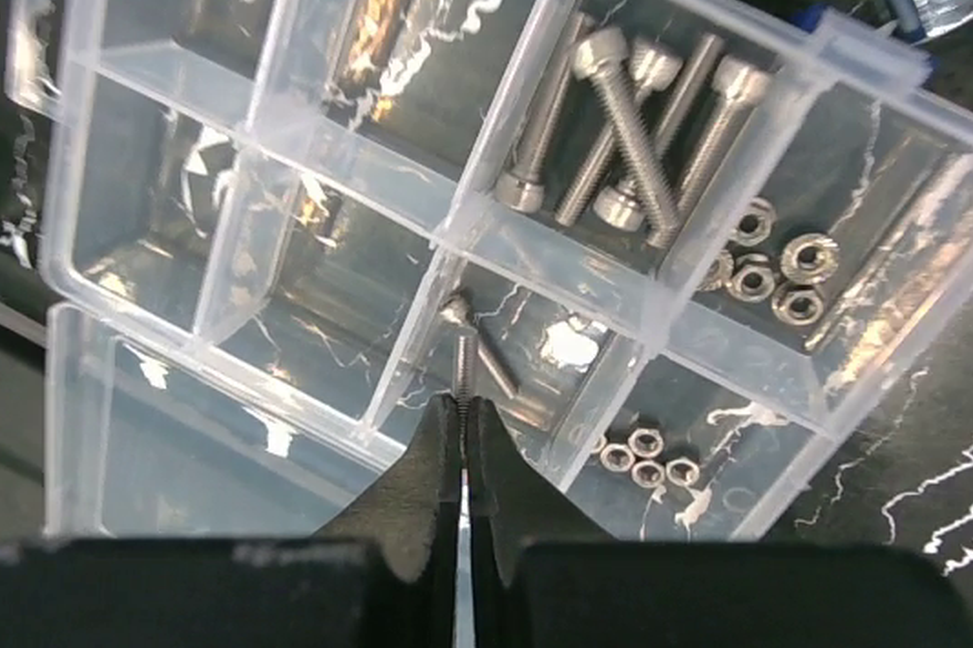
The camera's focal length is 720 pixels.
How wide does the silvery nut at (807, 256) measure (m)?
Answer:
Close to 0.013 metres.
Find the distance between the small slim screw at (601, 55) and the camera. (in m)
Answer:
Roughly 0.156 metres.
